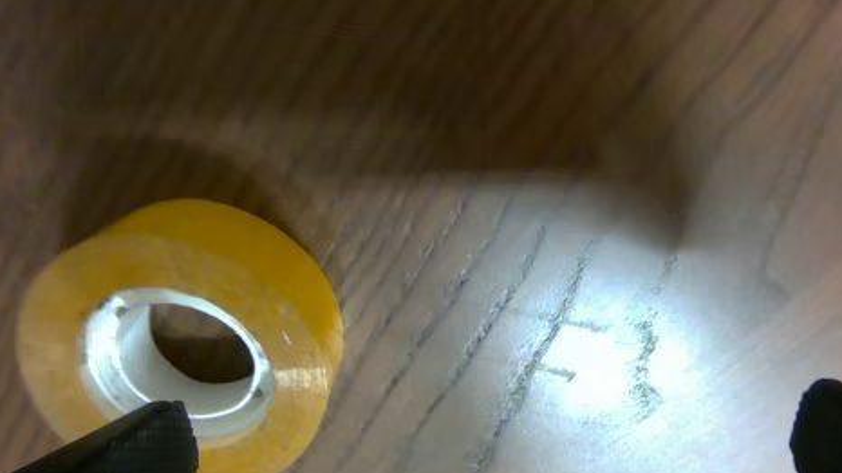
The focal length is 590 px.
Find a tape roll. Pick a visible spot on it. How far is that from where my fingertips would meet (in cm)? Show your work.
Where the fingertips would meet: at (470, 445), depth ≈ 9.5 cm
Tape roll: at (190, 253), depth ≈ 9.8 cm
Forward = object depth - fingertip depth = 9.8 - 9.5 = 0.3 cm
Right of the fingertips ≈ -4.7 cm
Down from the fingertips ≈ -3.1 cm
Total distance = √(forward² + right² + down²) = √(0.3² + (-4.7)² + (-3.1)²) = 5.6 cm
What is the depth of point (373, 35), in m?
0.10
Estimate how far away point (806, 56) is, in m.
0.11
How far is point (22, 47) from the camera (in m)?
0.10
